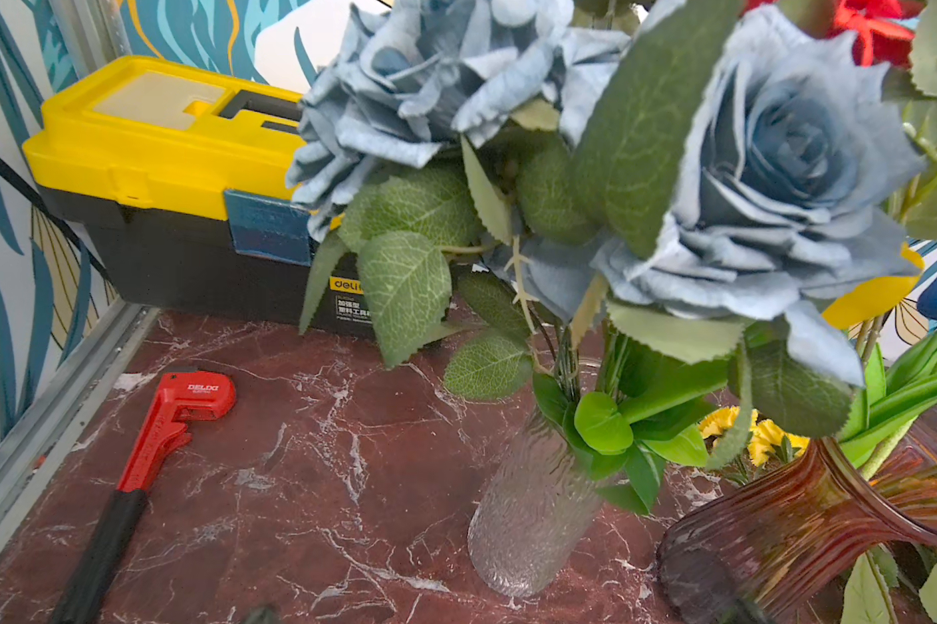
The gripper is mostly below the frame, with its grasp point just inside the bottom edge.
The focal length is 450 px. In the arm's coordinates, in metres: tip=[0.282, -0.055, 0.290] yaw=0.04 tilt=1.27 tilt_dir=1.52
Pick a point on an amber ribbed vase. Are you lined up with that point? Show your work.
Amber ribbed vase: pixel (818, 521)
Going straight down, the gripper lands: below the image
Offset right in the image ≈ 0.242 m
Offset up in the image ≈ 0.105 m
Image right, in the arm's axes = (cos(yaw), sin(yaw)) = (cos(0.04), sin(0.04)) = (0.999, 0.040)
Image up, in the arm's axes = (-sin(yaw), cos(yaw)) = (-0.040, 0.999)
Move = offset right × image right + offset up × image up = 0.242 × (0.999, 0.040) + 0.105 × (-0.040, 0.999) = (0.238, 0.115) m
Target = tip + move = (0.282, -0.055) + (0.238, 0.115) = (0.520, 0.060) m
Distance to move = √(0.238² + 0.115²) = 0.264 m
Lined up (within 0.02 m)? 0.264 ≥ 0.02, so no
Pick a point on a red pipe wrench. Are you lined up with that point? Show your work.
Red pipe wrench: pixel (141, 466)
Going straight down, the gripper lands: below the image
Offset right in the image ≈ -0.217 m
Offset up in the image ≈ 0.164 m
Image right, in the arm's axes = (cos(yaw), sin(yaw)) = (cos(0.04), sin(0.04)) = (0.999, 0.040)
Image up, in the arm's axes = (-sin(yaw), cos(yaw)) = (-0.040, 0.999)
Move = offset right × image right + offset up × image up = -0.217 × (0.999, 0.040) + 0.164 × (-0.040, 0.999) = (-0.223, 0.155) m
Target = tip + move = (0.282, -0.055) + (-0.223, 0.155) = (0.059, 0.100) m
Distance to move = √((-0.223)² + 0.155²) = 0.272 m
Lined up (within 0.02 m)? 0.272 ≥ 0.02, so no
